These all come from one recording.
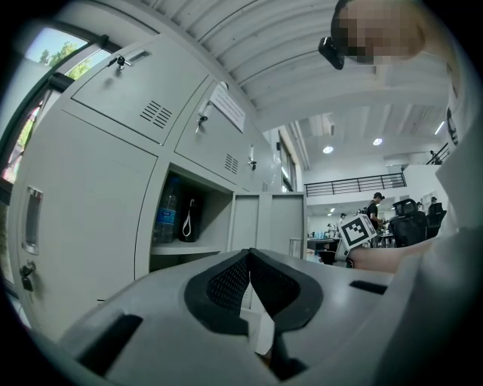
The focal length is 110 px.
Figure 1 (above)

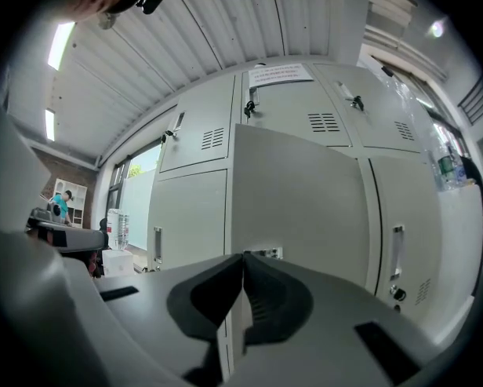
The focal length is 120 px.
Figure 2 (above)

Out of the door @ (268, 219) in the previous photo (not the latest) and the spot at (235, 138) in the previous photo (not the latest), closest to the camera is the door @ (268, 219) in the previous photo (not the latest).
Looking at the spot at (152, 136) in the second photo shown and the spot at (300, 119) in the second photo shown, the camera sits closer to the spot at (300, 119) in the second photo shown.
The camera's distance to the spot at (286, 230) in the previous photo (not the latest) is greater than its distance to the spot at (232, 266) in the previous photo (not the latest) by 26.6cm.
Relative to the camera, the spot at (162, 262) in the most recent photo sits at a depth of 27.6cm.
